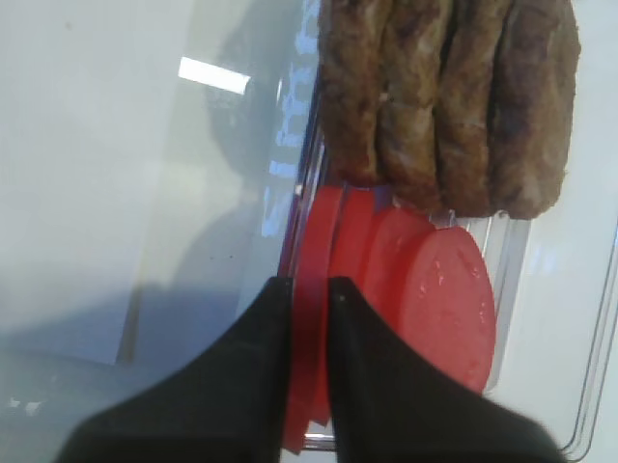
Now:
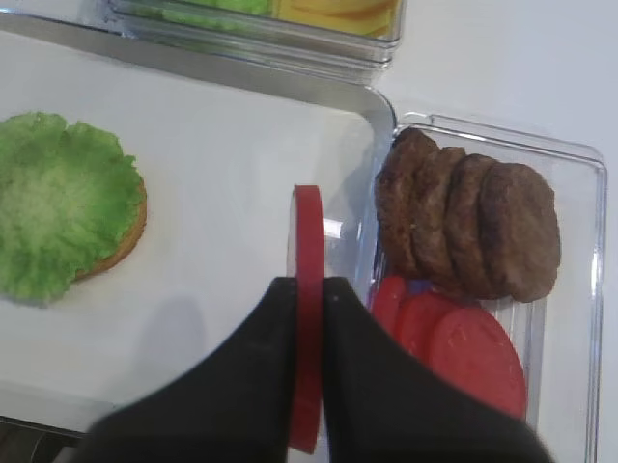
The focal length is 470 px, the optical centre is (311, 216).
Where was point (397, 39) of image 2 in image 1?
out of view
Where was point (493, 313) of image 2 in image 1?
[466, 227]
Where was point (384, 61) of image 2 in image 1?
out of view
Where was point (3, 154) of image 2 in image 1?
out of view
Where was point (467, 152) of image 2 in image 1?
out of view
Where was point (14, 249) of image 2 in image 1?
out of view
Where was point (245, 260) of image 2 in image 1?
[69, 142]
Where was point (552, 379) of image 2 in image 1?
[525, 310]
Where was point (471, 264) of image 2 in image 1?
[470, 169]
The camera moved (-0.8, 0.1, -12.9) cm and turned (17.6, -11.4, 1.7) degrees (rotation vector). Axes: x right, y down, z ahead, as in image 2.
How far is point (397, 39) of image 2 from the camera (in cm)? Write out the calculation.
Match in image 1: out of view, so can't triangulate
Depth ≈ 29.7 cm
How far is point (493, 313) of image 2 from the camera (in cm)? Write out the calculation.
Match in image 1: (466, 227)
Lens distortion: small
With the camera's turn undone = (466, 227) rotated by (-17.6, 11.4, -1.7) degrees = (595, 379)
Disparity in x = 595 − 493 = 102 px
Pixels from centre = 595 − 311 = 284 px
Depth = (focal length × move right − pixels from centre × move ahead) ÷ disparity = (470 × (-0.8) − 284 × (-12.9)) ÷ 102 = (-376 − (-3663.6)) ÷ 102 = 3287.6 ÷ 102 = 32.2 cm
